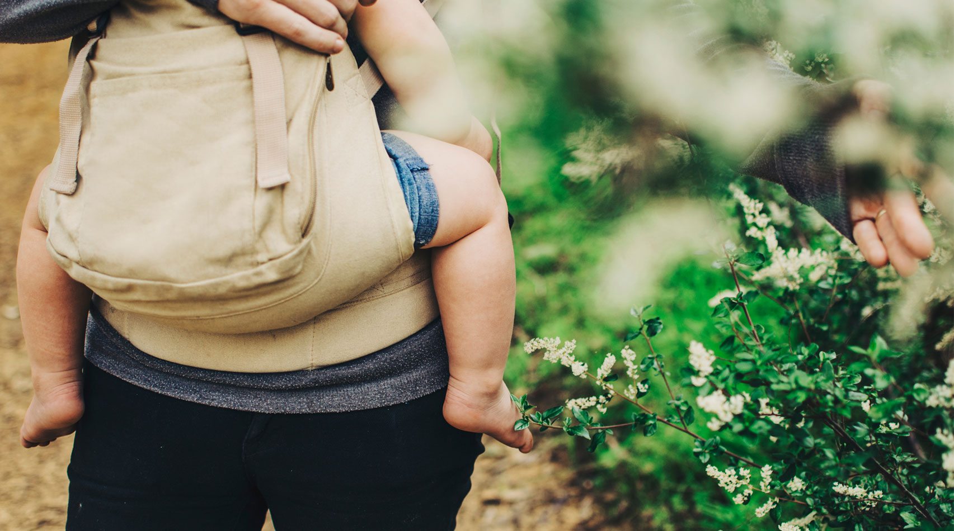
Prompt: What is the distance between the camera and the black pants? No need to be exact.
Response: 87 centimeters

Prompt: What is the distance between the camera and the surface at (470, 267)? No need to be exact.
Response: 84 centimeters

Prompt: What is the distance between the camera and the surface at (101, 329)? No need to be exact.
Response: 88 centimeters

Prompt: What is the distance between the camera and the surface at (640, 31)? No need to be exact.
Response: 65 centimeters

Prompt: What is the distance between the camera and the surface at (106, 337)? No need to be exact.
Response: 88 centimeters

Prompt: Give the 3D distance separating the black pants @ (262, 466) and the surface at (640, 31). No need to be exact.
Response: 52 centimeters

